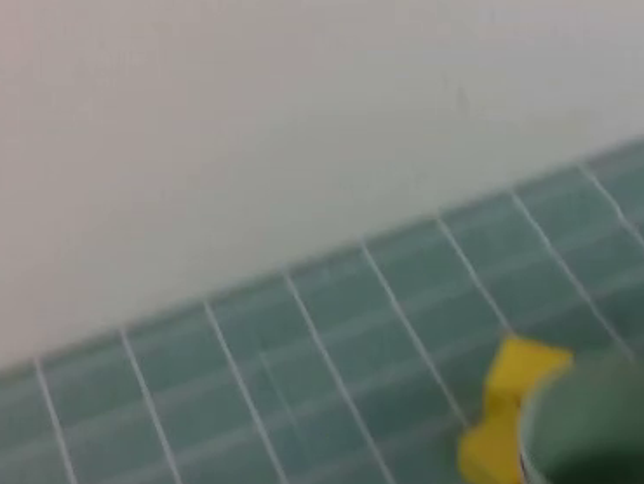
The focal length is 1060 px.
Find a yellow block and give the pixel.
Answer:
(507, 422)

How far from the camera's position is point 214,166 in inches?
22.67

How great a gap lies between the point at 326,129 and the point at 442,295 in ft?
0.394

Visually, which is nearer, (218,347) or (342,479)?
(342,479)

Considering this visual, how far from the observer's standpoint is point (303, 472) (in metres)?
0.547

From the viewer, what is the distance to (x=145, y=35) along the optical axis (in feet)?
1.657

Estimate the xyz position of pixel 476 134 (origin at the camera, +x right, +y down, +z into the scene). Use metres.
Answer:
(0.092, -0.064, 0.633)

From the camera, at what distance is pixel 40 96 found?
50.8 centimetres

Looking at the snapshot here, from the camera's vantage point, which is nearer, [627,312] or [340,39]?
[340,39]

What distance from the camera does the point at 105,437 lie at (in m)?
0.581

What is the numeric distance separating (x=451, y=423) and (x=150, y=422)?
0.541 feet

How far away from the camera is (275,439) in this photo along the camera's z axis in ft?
1.852

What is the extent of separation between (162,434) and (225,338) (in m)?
0.071

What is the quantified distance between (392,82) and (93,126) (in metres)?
0.160

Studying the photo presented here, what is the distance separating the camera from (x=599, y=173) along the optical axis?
67.4 cm

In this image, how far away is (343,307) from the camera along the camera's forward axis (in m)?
0.623

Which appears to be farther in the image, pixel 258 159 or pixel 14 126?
pixel 258 159

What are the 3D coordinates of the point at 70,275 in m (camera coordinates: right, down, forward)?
(-0.137, 0.019, 0.594)
